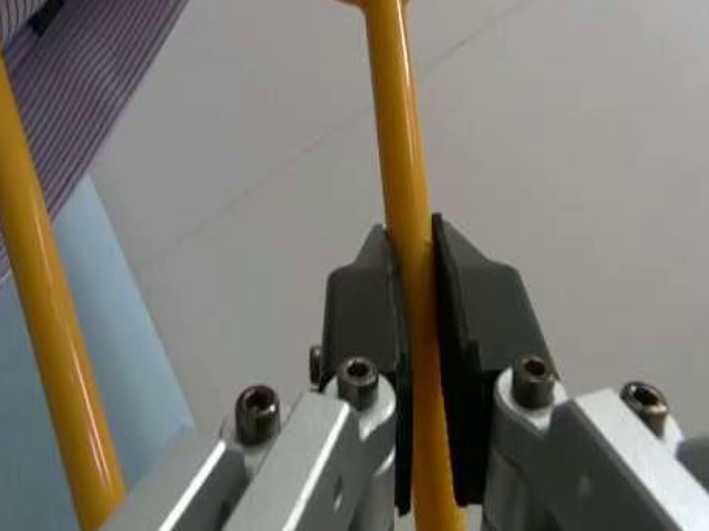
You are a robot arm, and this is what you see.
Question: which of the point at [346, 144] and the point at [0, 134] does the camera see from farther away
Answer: The point at [346, 144].

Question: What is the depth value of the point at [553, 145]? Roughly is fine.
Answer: 65 cm.

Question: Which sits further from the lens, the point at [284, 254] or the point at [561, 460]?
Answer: The point at [284, 254].

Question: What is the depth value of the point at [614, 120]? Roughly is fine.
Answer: 66 cm.

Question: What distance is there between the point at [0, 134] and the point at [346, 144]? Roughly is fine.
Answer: 53 cm.

